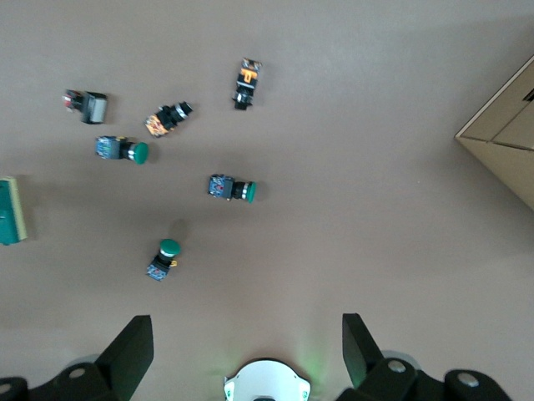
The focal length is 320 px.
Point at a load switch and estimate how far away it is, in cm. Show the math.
Position in the image: (10, 213)
Edge pixels: (13, 178), (13, 243)
Span in the image = 243 - 178 = 65 px
Actual span ≈ 12.1 cm
Depth = focal length × actual span / span in the image = 320 × 12.1 / 65 = 59.6 cm
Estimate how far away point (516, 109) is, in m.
0.447
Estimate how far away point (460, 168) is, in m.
0.557
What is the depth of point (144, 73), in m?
0.526
